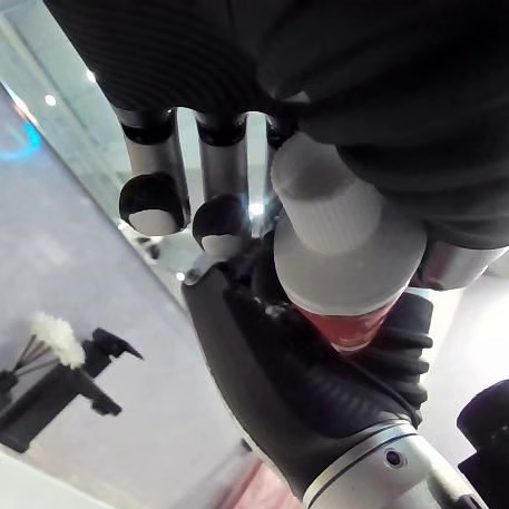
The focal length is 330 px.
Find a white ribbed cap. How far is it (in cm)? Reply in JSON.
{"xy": [331, 206], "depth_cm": 9.7}
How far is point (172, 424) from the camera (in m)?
0.64
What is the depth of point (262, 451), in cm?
12.3
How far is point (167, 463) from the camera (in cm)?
65.0
